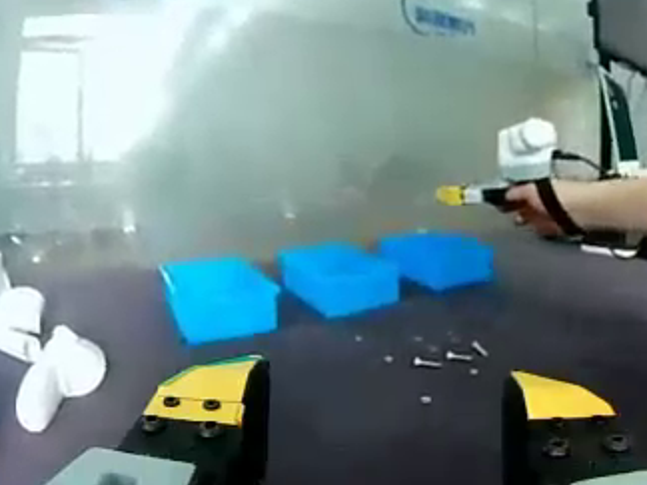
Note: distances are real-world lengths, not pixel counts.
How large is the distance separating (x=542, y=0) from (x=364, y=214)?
91.0 centimetres

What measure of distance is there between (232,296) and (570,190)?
41.3cm

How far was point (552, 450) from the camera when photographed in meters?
0.072

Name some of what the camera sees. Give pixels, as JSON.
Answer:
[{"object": "frosted glass wall", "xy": [300, 64]}]

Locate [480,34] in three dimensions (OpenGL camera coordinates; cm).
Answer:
(39.2, 53.3, -94.3)

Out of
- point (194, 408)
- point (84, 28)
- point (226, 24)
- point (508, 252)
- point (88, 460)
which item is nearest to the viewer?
point (88, 460)

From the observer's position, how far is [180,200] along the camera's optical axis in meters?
0.718

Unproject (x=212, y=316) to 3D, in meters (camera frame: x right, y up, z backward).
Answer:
(-0.126, -0.084, -0.463)

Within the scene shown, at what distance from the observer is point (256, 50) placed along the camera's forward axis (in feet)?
2.356

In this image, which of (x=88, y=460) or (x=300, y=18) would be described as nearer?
(x=88, y=460)

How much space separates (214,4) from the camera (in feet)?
2.182

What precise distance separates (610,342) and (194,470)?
462mm

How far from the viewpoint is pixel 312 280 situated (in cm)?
56.1

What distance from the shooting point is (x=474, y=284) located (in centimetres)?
63.7

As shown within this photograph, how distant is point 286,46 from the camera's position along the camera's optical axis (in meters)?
0.741

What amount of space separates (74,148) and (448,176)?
805mm

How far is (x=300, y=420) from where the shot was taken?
33.0 centimetres

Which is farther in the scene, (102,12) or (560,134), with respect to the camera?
(560,134)
